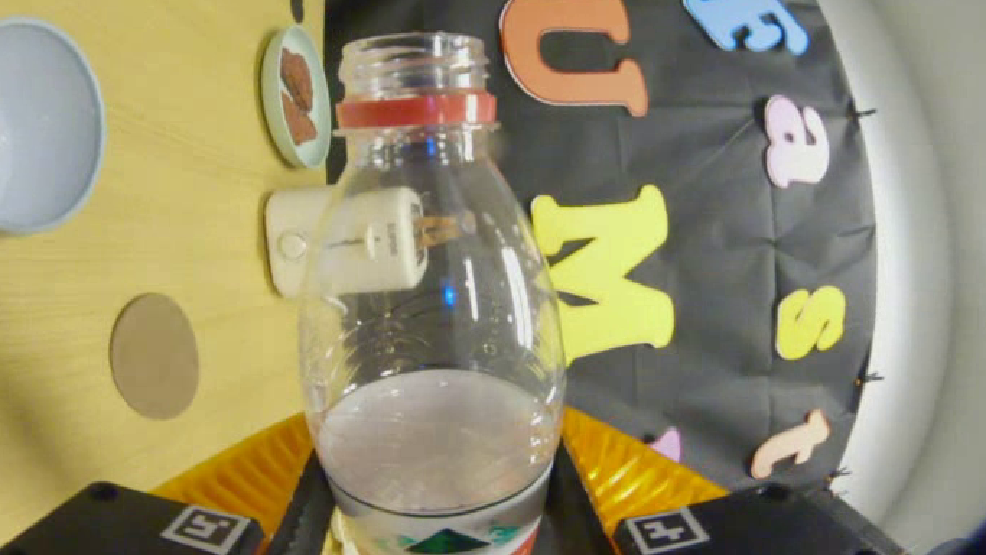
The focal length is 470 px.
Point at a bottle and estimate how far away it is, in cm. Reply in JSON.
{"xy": [433, 363], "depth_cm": 8.9}
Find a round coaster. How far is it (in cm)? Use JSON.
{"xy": [152, 337], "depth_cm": 28.3}
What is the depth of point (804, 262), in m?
0.879
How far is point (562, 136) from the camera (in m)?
0.870
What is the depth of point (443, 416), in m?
0.088
